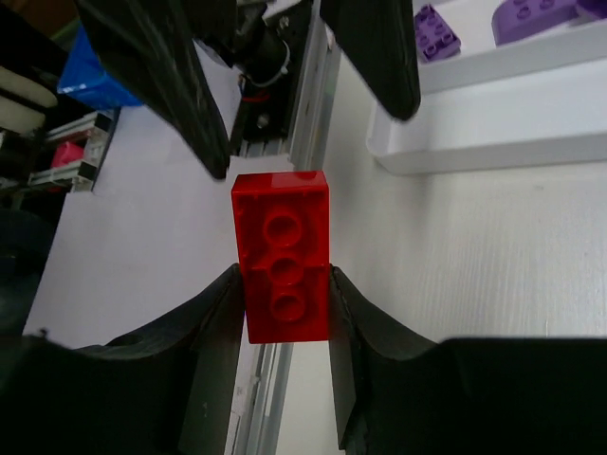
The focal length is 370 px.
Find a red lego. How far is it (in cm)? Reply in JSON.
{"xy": [281, 209], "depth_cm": 12.4}
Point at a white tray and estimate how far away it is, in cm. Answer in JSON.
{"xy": [544, 118], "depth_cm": 28.8}
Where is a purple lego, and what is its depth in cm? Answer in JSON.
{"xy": [437, 42], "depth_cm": 34.0}
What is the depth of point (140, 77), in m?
0.135
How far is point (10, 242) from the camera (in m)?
0.901
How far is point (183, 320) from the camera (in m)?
0.090
